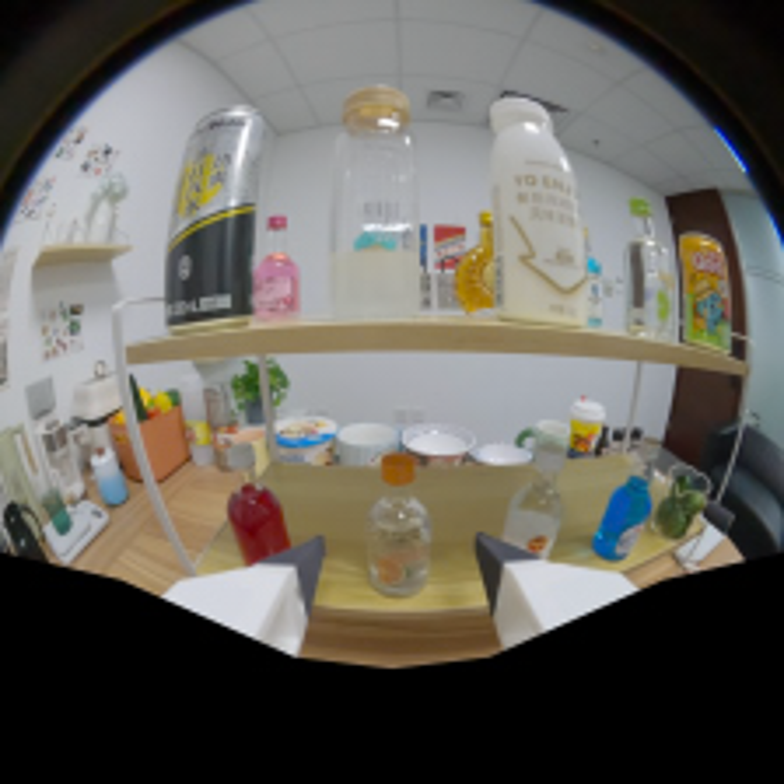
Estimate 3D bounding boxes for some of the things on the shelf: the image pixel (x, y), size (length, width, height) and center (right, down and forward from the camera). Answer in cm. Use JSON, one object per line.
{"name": "clear bottle with orange cap", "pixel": [397, 523], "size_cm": [3.7, 2.0, 10.0], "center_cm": [0.5, 8.5, 16.1]}

